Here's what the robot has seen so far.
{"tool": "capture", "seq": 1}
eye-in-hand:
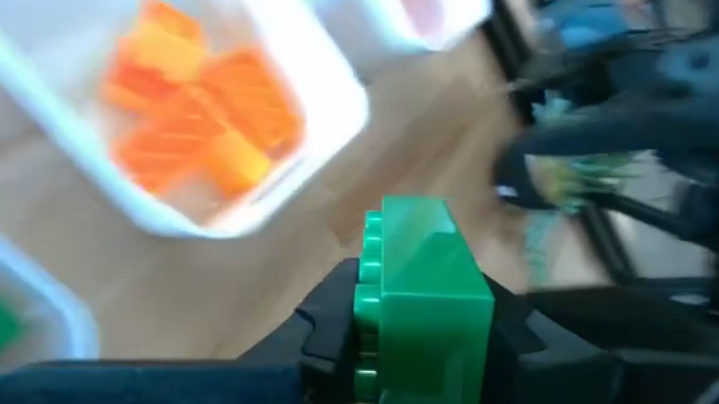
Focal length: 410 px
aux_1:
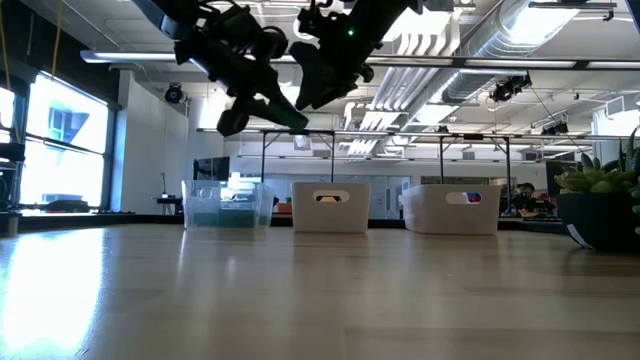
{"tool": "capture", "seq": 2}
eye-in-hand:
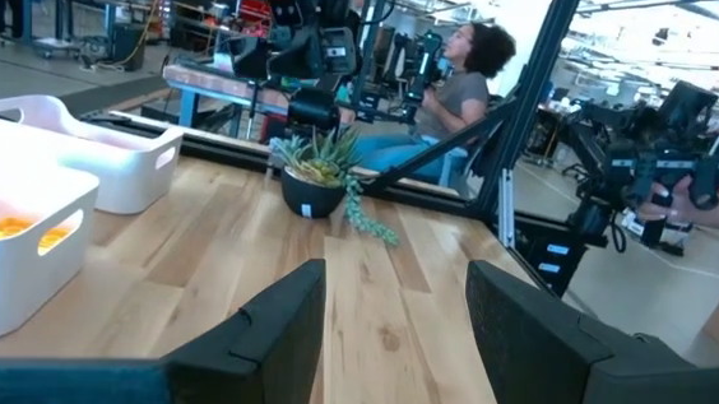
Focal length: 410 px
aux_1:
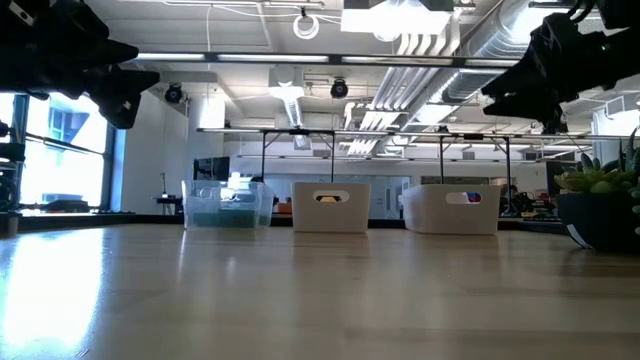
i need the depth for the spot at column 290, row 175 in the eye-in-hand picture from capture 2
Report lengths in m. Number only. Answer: 0.590
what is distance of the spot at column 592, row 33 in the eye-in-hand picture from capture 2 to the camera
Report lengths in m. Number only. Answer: 4.044
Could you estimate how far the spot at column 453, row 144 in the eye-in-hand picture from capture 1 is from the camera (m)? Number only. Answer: 0.457
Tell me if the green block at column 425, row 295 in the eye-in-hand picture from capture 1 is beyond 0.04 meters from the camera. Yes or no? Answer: yes
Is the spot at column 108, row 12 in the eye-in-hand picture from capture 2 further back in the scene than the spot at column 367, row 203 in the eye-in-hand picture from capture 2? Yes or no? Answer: yes
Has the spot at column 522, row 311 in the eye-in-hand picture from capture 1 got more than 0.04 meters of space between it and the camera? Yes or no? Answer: yes
